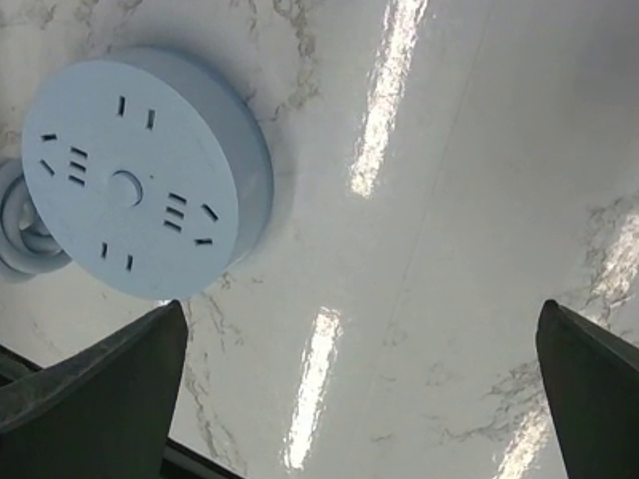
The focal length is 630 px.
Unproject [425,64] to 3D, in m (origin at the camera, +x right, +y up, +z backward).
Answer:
(0.036, 0.059, -0.209)

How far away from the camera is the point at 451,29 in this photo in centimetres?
20.0

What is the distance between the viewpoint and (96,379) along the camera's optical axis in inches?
4.18

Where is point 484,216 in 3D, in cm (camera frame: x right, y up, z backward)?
(6.0, 0.8, -22.2)

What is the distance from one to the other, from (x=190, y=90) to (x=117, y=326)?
164mm

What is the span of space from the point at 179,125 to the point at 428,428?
167 millimetres

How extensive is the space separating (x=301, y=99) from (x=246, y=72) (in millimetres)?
24

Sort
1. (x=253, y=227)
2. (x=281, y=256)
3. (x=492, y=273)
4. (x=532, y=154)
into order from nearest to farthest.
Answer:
(x=532, y=154) < (x=492, y=273) < (x=253, y=227) < (x=281, y=256)

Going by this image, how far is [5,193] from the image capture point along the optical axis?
27.7cm

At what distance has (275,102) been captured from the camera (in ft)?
0.791

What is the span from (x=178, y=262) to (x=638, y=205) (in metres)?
0.173

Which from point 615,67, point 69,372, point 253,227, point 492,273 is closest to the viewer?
point 69,372

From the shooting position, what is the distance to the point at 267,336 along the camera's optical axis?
0.296m

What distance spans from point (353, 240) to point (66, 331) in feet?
0.657

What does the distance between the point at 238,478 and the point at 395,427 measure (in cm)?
11.6

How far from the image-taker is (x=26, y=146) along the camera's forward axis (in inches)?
10.31

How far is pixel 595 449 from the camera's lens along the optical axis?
0.110 m

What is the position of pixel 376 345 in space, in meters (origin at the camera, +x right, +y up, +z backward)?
(0.025, -0.046, -0.270)

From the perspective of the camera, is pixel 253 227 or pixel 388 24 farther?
pixel 253 227

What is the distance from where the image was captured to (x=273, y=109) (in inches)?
9.55

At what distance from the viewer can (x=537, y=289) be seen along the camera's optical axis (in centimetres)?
22.5

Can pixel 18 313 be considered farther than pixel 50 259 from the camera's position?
Yes

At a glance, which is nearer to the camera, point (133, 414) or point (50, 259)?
point (133, 414)
